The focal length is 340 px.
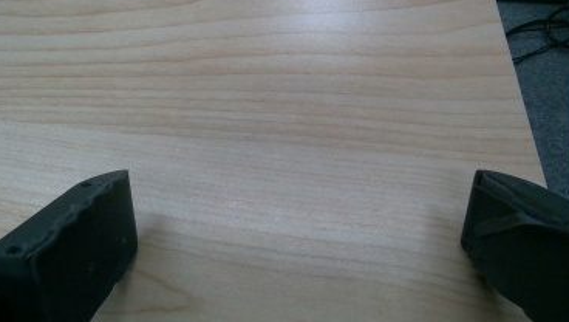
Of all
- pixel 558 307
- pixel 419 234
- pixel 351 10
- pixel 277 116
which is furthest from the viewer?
pixel 351 10

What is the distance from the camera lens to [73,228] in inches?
2.61

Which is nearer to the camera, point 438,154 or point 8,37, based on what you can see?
point 438,154

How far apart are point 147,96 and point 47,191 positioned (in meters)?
0.057

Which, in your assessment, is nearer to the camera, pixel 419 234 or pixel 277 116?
pixel 419 234

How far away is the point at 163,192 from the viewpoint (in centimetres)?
13.2

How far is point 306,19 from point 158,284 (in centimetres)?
13.7

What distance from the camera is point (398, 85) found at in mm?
150

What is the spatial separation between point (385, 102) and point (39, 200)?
0.491 ft

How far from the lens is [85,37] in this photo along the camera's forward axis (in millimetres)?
167

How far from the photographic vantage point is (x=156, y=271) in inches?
4.71

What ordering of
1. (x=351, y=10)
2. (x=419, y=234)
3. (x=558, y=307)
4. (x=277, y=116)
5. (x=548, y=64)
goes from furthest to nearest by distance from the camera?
(x=548, y=64) > (x=351, y=10) > (x=277, y=116) > (x=419, y=234) > (x=558, y=307)

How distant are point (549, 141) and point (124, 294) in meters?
1.107

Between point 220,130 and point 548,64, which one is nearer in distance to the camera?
point 220,130

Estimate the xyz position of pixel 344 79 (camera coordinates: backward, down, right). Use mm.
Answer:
(-152, -36, 27)

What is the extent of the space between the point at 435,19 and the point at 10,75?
21.0 cm

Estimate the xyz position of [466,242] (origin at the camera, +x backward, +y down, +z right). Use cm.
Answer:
(-10.2, 2.4, 5.4)

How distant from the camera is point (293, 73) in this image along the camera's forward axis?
0.505 feet

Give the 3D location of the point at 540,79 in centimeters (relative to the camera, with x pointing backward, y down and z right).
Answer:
(-98.9, -23.3, 73.3)

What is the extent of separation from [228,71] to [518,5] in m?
1.288

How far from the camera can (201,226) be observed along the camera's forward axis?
0.126 metres

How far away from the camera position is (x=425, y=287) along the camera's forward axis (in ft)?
0.383

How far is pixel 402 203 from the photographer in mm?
129
